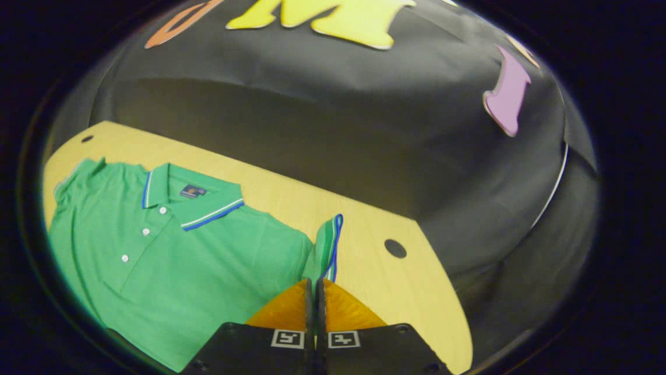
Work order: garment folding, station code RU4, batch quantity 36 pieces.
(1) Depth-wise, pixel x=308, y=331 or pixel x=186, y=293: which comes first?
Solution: Pixel x=308, y=331.
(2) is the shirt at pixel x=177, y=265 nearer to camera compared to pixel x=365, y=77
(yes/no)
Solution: Yes.
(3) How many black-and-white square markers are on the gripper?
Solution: There are two square markers on the gripper.
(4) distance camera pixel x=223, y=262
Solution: Approx. 161 millimetres.
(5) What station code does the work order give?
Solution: The station code is RU4.
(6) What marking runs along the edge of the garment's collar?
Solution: The collar edge has blue and white stripes.
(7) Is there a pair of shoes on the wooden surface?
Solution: No, there are no shoes on the wooden surface.
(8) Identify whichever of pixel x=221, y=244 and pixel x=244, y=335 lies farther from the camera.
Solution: Pixel x=221, y=244.
